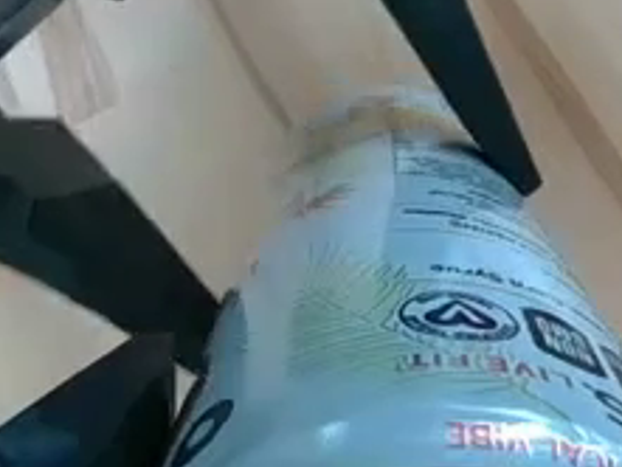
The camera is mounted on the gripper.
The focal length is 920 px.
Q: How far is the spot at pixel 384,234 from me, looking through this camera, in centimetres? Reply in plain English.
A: Around 10.3 cm.
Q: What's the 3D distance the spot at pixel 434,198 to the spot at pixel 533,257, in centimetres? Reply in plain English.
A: ~1.6 cm
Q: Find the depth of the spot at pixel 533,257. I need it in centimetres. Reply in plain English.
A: That's 10.4 cm.
